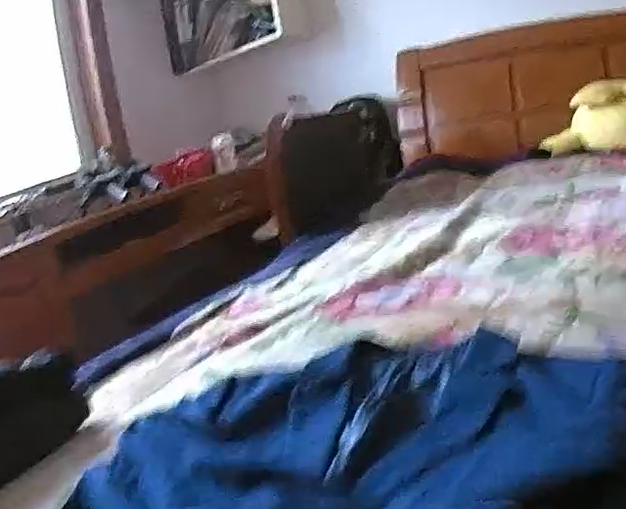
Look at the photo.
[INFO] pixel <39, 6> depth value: 1.99m
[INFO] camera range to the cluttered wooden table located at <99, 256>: 1.60m
